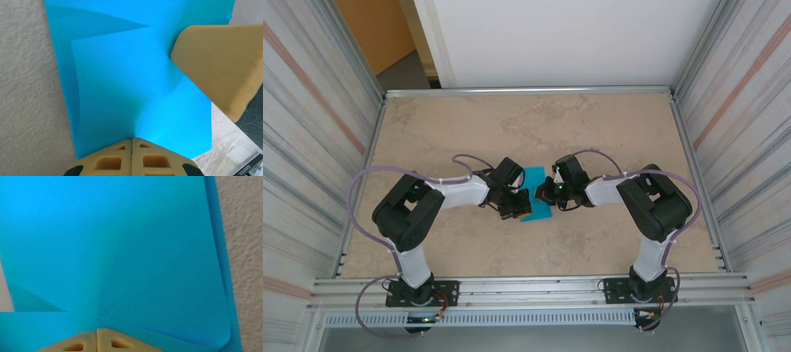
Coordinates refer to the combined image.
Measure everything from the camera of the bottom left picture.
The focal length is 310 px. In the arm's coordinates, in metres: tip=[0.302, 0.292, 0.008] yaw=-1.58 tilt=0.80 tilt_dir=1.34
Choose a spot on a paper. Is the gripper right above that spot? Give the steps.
Paper: at (92, 187)
Spot straight below the gripper: (102, 343)
Gap right in the picture ≈ -0.002 m
Gap up in the picture ≈ 0.048 m
Picture right, in the arm's axes = (cos(yaw), sin(yaw)) = (cos(-1.58), sin(-1.58)) = (-0.009, -1.000)
Picture up, in the arm's axes = (-sin(yaw), cos(yaw)) = (1.000, -0.009)
Move = gap right × picture right + gap up × picture up = -0.002 × (-0.009, -1.000) + 0.048 × (1.000, -0.009) = (0.048, 0.002) m
New position = tip + move = (0.302, 0.292) + (0.048, 0.002) = (0.350, 0.294) m
Length of the move = √(0.048² + 0.002²) = 0.048 m
Lined up (within 0.02 m)? 0.048 ≥ 0.02, so no
